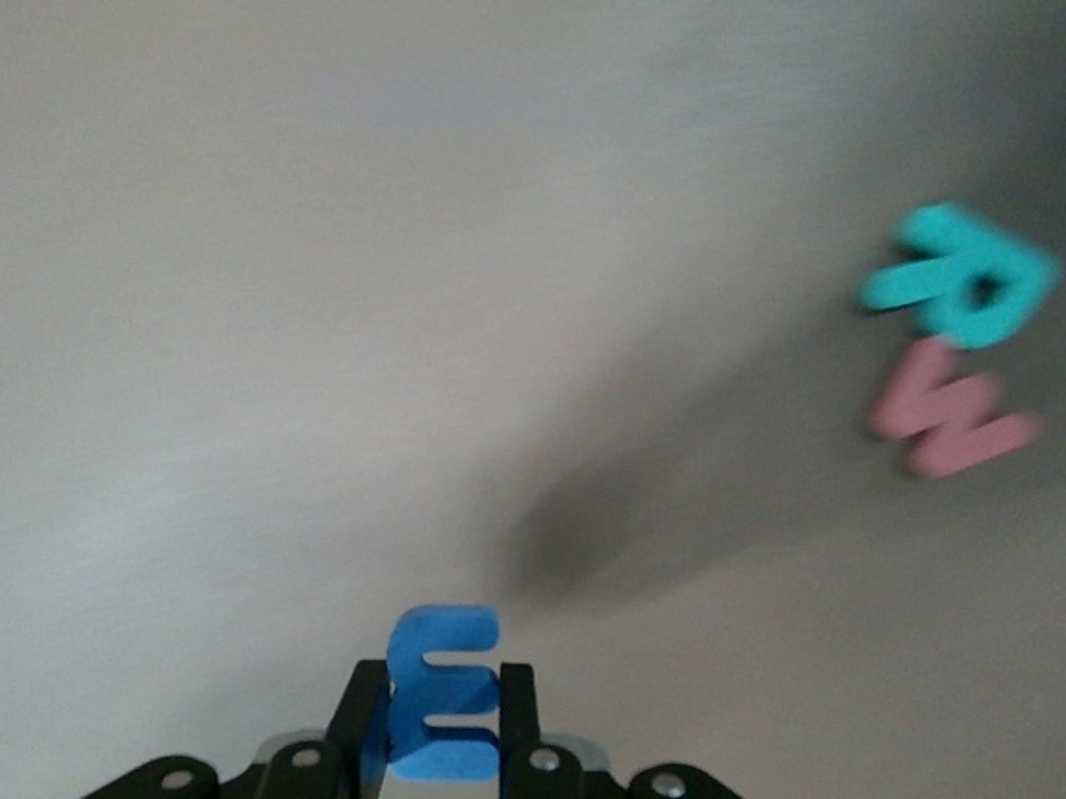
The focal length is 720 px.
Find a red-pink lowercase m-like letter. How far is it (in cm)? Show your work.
Position in the image: (953, 412)
Endpoints: (897, 366), (989, 458)
Size in pixels = √((989 − 897)² + (458 − 366)²) = 130 px
True size ≈ 3.3 cm
Depth = focal length × true size / size in pixels = 720 × 3.3 / 130 = 18.3 cm
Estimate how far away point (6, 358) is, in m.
0.204
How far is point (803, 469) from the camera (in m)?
0.187
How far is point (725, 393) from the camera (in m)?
0.185
